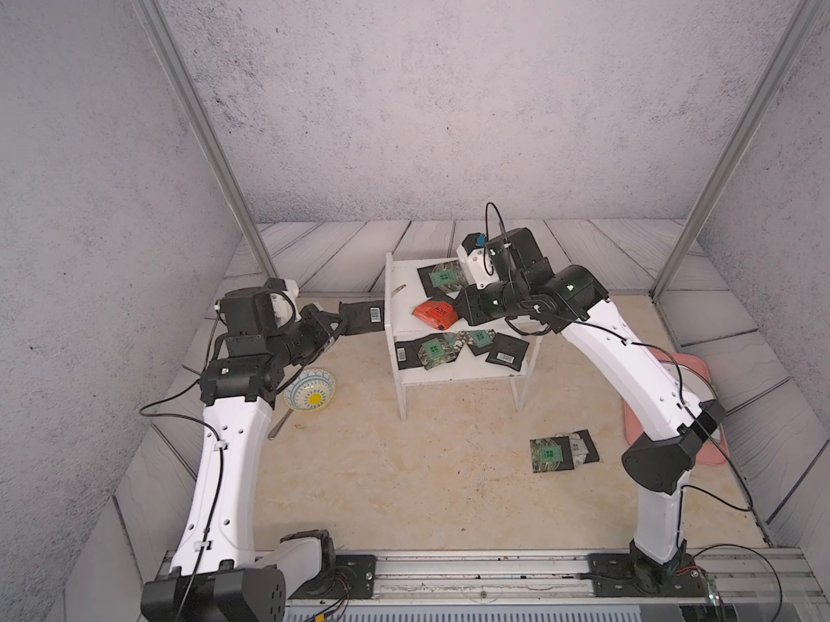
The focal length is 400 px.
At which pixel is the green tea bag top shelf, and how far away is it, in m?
(449, 278), 0.796 m
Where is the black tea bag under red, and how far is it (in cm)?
(359, 317), 72.9 cm
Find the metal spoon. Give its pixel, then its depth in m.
(276, 428), 0.947 m
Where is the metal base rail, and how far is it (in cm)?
(345, 585), 73.2 cm
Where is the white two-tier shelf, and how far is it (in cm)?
(432, 344), 89.5 cm
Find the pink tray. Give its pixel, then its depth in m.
(693, 370), 1.017 m
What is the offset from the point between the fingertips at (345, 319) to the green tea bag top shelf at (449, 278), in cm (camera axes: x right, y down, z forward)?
19.0, -8.3, 6.9
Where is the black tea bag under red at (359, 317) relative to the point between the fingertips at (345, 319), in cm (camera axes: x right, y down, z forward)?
2.5, -0.5, 0.2
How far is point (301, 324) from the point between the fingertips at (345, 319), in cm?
10.9
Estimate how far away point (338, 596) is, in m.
0.72
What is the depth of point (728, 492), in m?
0.86
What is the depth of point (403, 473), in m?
0.88
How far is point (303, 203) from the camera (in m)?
1.04
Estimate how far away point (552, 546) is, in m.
0.78
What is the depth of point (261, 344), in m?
0.53
